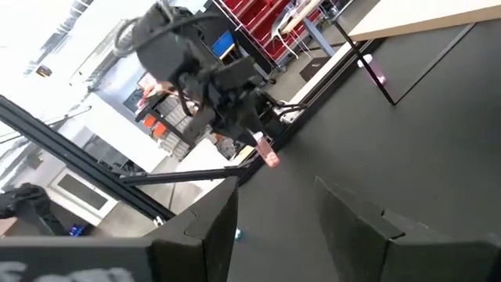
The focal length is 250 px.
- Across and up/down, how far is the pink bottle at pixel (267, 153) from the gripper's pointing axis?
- Go 0.015 meters to the right and 0.109 meters down.
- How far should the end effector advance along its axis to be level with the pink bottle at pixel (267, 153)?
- Still 0.291 meters.
